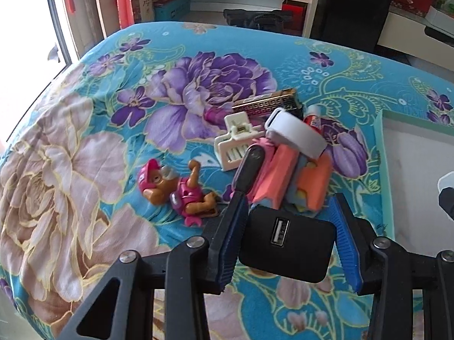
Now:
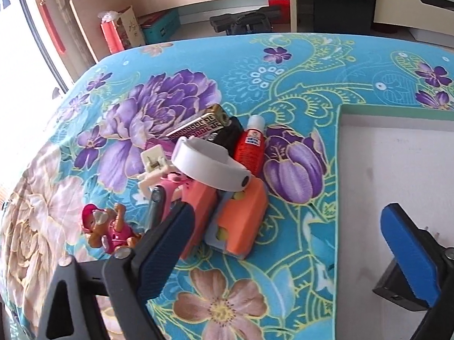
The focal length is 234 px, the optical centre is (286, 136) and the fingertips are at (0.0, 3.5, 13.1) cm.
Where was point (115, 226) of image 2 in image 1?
[188, 183]
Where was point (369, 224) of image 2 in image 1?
[401, 198]
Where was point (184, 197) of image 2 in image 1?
[275, 159]
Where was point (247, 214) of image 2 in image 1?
[321, 180]
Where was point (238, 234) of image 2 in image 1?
[316, 195]
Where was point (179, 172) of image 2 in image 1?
[273, 137]
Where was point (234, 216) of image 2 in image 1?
[311, 181]
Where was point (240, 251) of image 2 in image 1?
[317, 208]
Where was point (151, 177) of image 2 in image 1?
[236, 140]
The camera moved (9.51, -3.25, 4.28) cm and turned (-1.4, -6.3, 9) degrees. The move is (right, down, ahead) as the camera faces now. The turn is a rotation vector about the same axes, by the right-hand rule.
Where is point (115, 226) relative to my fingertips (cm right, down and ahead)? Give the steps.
In image 1: (188, 183)
Lens distortion: too large to triangulate
Estimated depth ≈ 15.5 cm
Right of the camera ≈ -15.1 cm
Down from the camera ≈ 7.9 cm
Offset = (right, down, depth) − fingertips = (-15.1, 7.9, 15.5) − (0.0, 3.5, 13.1) = (-15.1, 4.4, 2.4) cm
Between the fingers? no
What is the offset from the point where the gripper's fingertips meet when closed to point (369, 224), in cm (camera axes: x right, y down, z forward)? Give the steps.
In image 1: (401, 198)
Lens distortion: too large to triangulate
Estimated depth ≈ 18.0 cm
Right of the camera ≈ 7.1 cm
Down from the camera ≈ 7.5 cm
Offset = (right, down, depth) − fingertips = (7.1, 7.5, 18.0) − (0.0, 3.5, 13.1) = (7.1, 4.0, 4.9) cm
Between the fingers? no
